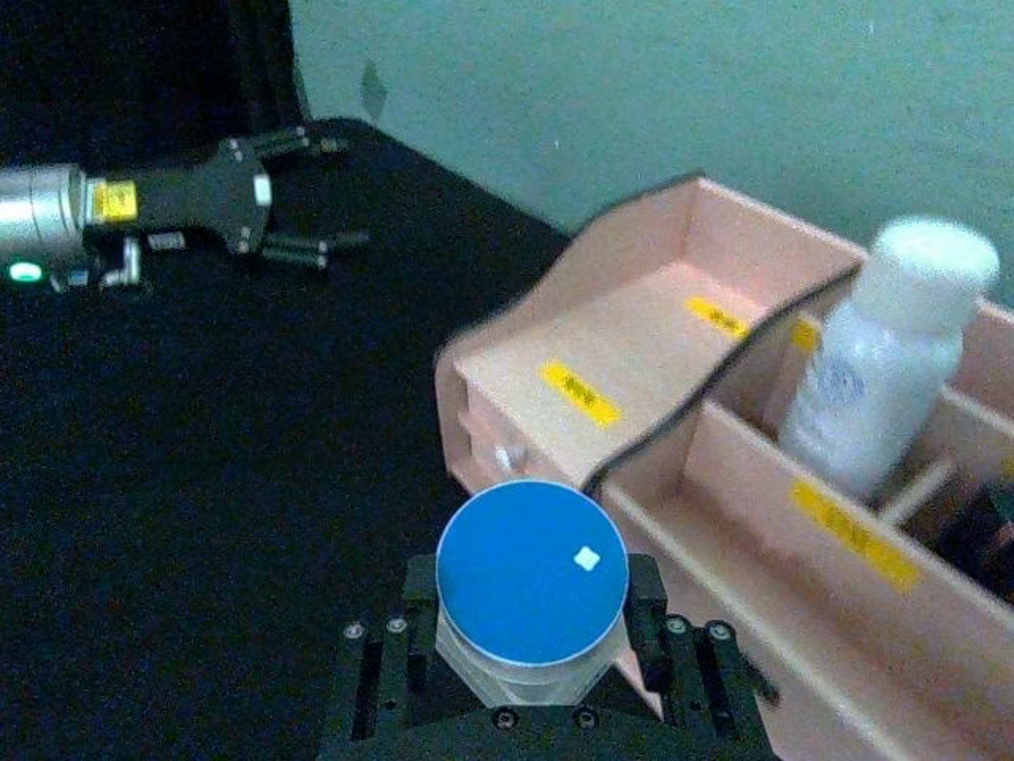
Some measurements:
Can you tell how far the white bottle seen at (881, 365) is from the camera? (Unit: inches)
8.3 inches
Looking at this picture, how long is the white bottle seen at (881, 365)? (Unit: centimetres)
10.1 centimetres
